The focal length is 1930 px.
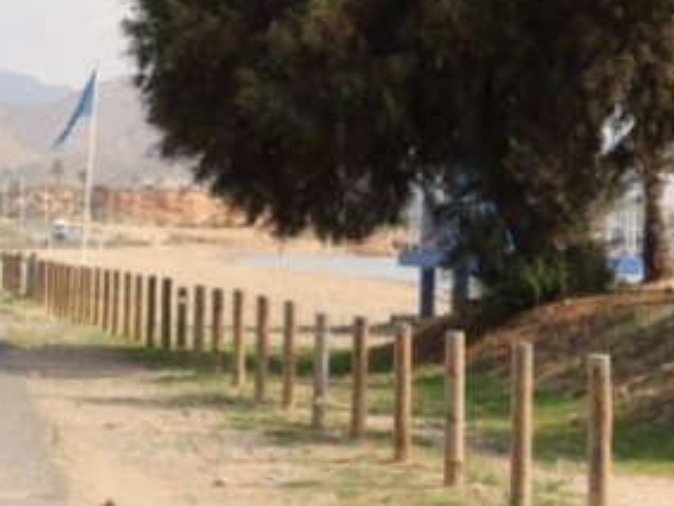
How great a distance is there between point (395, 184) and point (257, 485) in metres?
12.9

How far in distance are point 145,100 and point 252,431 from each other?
8945 millimetres

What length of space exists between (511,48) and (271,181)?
12.9ft

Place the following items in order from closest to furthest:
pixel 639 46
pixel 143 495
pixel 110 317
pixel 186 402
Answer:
pixel 143 495
pixel 186 402
pixel 639 46
pixel 110 317

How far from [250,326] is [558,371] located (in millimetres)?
16993

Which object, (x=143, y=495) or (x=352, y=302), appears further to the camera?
(x=352, y=302)

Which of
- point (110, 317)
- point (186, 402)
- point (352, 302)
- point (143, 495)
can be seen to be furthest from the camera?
point (352, 302)

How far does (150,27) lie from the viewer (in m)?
25.5

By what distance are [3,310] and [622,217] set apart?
14891 mm

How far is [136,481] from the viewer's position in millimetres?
13565

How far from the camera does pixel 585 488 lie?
13963mm

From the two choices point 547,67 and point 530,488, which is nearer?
point 530,488

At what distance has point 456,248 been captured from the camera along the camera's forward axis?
26.8m

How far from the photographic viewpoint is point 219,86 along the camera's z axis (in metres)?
24.5

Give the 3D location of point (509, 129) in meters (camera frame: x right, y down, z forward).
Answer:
(2.20, -1.58, 24.66)

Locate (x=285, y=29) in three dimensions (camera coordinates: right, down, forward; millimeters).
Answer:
(-601, -2631, 22696)

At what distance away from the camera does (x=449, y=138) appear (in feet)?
83.8

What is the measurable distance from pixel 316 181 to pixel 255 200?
3.74 feet

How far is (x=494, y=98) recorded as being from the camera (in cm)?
2492

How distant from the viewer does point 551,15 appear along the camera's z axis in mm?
24122

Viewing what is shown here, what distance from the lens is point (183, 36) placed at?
77.4 feet

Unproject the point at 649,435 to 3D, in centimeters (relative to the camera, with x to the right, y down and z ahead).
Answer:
(276, 161, 1721)

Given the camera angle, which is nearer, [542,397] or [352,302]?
[542,397]
